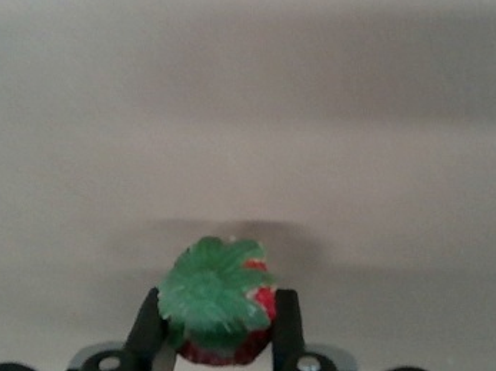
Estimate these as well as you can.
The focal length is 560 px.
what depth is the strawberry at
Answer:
0.133 metres.
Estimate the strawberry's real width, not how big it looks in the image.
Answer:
0.030 metres.
